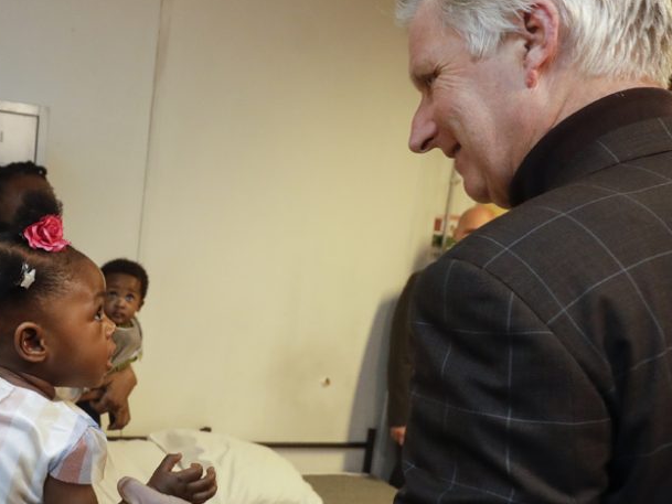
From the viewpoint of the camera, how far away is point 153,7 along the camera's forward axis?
8.78 feet

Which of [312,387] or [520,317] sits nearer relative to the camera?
[520,317]

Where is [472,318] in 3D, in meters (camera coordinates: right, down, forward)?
(0.12, 0.06, 0.70)

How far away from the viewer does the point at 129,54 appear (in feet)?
8.72

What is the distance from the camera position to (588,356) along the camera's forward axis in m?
0.68

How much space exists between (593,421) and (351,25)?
8.67ft

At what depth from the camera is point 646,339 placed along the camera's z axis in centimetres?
70

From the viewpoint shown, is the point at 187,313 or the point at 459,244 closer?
the point at 459,244

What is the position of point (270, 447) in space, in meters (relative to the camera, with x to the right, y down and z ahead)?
(-0.27, 0.81, 3.14)

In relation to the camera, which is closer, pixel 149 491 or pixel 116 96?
pixel 149 491

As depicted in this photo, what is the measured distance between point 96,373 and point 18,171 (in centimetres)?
124

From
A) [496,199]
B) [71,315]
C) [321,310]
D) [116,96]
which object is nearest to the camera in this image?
[496,199]

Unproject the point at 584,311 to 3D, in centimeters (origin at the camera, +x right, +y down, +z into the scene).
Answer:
(21, 5, 68)

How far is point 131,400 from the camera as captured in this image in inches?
112

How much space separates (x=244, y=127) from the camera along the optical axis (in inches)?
115

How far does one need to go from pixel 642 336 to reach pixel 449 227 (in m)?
2.75

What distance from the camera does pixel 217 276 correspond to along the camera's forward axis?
2.95 metres

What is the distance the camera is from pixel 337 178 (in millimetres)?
3145

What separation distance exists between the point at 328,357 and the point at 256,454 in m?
0.57

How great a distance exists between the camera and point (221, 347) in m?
2.98

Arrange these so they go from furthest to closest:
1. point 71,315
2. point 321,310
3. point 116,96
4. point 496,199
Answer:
point 321,310, point 116,96, point 71,315, point 496,199

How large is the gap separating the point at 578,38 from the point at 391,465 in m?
2.79

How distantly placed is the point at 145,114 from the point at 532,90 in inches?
81.2
